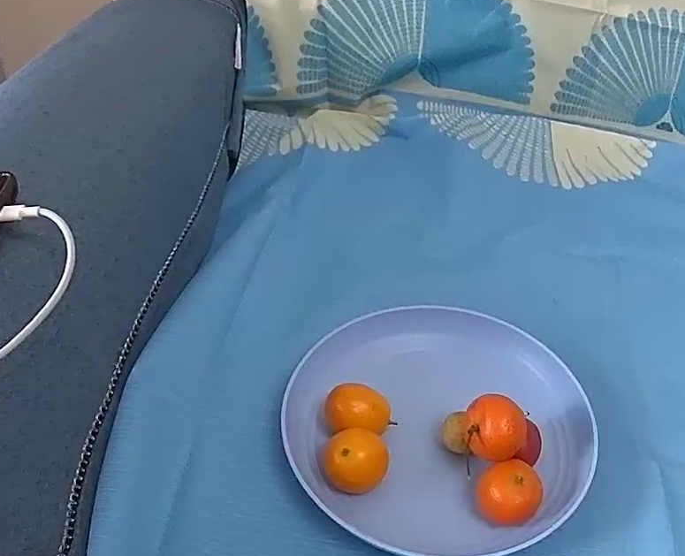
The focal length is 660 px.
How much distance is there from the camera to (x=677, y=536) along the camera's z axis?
1.112 ft

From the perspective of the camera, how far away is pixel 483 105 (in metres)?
0.697

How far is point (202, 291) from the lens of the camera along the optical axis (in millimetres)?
473

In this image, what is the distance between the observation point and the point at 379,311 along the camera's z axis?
451 millimetres

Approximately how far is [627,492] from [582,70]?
477 mm

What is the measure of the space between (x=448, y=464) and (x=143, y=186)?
0.915 feet

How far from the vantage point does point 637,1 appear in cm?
62.0

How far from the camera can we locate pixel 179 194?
1.676 feet

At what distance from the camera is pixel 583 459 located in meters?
0.363

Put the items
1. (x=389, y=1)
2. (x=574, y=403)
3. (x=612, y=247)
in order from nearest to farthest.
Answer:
(x=574, y=403) → (x=612, y=247) → (x=389, y=1)

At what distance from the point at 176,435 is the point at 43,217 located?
0.497ft

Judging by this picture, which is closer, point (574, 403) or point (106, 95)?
point (574, 403)

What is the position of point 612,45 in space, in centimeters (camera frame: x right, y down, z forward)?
(29.0, -26.4, 64.7)

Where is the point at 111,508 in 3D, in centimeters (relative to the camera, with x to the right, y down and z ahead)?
(-12.1, 11.7, 31.2)

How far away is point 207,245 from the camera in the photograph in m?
0.558

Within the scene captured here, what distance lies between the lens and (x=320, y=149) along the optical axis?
2.149 ft

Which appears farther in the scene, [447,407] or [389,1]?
[389,1]

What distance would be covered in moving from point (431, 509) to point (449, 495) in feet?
0.047

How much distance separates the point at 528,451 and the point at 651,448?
0.100 meters

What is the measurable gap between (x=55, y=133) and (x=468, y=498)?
357 millimetres

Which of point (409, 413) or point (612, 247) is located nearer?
point (409, 413)

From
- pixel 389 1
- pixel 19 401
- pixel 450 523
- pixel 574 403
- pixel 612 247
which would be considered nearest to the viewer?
pixel 19 401

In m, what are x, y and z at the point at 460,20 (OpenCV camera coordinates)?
(0.124, -0.275, 0.652)
